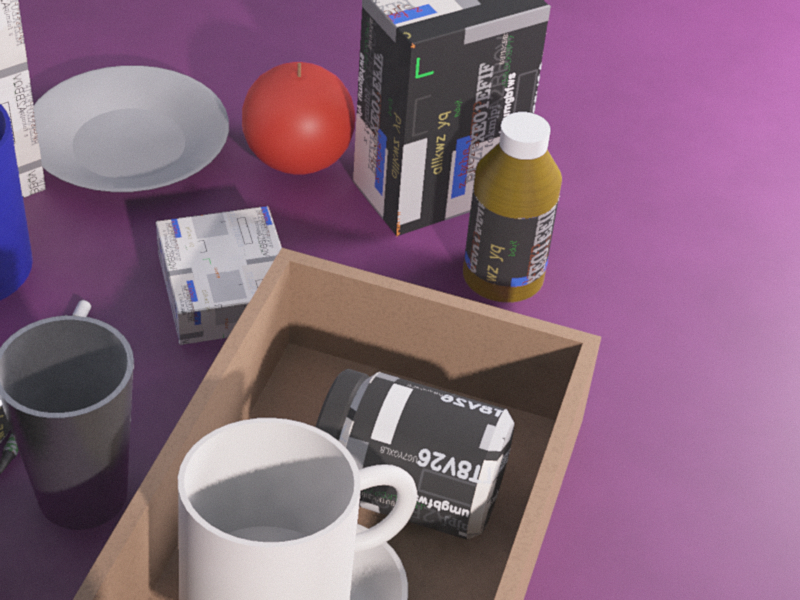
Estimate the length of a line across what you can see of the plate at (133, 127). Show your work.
Physical size ≈ 13.5 cm
Edges: (38, 141), (226, 114)
Apparent size = √((226 − 38)² + (141 − 114)²) = 190 px
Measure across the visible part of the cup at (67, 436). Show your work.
Physical size ≈ 12.3 cm
Edges: (67, 316), (67, 528)
Apparent size = 528 − 316 = 212 px
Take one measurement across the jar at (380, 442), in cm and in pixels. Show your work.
Physical size ≈ 10.7 cm
Edges: (316, 423), (501, 479)
Apparent size = √((501 − 316)² + (479 − 423)²) = 193 px
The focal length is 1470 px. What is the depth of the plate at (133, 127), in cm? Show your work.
Depth = focal length × physical size / apparent size = 1470 × 13.5 / 190 = 104.4 cm
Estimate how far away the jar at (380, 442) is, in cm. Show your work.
Depth = focal length × physical size / apparent size = 1470 × 10.7 / 193 = 81.5 cm
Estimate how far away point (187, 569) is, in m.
0.723
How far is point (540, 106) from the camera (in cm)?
113.2
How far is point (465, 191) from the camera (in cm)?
102.1
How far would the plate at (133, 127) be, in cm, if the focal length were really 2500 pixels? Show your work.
Depth = focal length × physical size / apparent size = 2500 × 13.5 / 190 = 177.6 cm
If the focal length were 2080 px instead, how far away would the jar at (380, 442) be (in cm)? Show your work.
Depth = focal length × physical size / apparent size = 2080 × 10.7 / 193 = 115.3 cm
